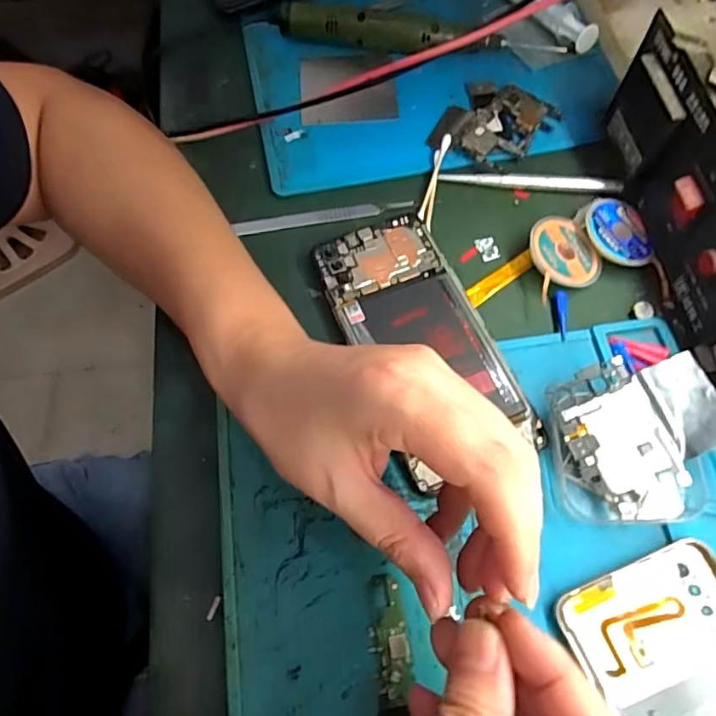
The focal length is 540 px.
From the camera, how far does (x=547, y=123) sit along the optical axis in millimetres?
364

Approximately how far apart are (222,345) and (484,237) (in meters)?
0.181

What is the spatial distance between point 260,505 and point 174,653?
0.073m

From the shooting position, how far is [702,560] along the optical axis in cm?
24.4

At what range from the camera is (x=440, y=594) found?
0.607 feet

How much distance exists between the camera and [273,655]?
0.235m

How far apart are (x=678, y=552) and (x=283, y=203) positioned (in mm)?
286

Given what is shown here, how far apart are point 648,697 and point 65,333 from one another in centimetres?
120.3

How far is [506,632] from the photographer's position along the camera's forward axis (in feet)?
0.577

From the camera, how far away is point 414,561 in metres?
0.190

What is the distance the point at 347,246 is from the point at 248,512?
15.9 cm

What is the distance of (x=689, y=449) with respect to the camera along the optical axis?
0.829ft

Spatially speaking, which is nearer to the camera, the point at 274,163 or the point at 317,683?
the point at 317,683

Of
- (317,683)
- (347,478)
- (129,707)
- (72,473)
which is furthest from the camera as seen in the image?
(72,473)

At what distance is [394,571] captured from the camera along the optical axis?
0.822 feet

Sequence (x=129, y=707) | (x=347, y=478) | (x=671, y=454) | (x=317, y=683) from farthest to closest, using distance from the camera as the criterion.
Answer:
(x=129, y=707) > (x=671, y=454) > (x=317, y=683) > (x=347, y=478)

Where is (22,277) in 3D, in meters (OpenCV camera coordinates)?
(-0.758, -0.182, 1.201)

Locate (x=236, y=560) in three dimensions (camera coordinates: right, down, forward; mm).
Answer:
(-58, 96, 253)

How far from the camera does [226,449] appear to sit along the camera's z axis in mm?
271

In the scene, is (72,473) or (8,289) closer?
(72,473)

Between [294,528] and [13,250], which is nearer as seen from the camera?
[294,528]

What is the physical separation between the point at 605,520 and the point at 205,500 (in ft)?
0.632

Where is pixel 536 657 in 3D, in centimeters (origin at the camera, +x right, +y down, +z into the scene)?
(5.6, 9.4, 16.9)
